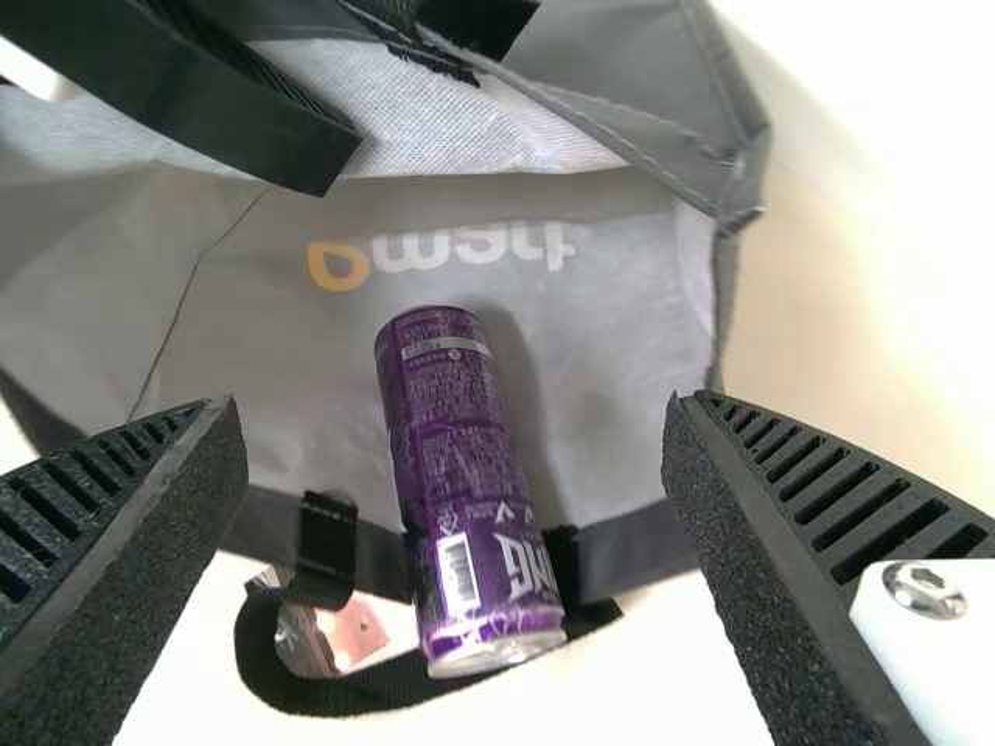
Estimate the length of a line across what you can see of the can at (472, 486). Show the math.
Physical size ≈ 5.2 cm
Opposite edges: (398, 498), (524, 478)
Apparent size = sqrt((524 - 398)^2 + (498 - 478)^2) = 128 px
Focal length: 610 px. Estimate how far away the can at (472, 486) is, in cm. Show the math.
Distance = focal length * physical size / apparent size = 610 * 5.2 / 128 = 24.8 cm
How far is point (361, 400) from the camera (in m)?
0.296
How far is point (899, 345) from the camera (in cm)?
34.0
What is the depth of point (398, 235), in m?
0.361
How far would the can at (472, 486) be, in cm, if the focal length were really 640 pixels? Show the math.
Distance = focal length * physical size / apparent size = 640 * 5.2 / 128 = 26.0 cm
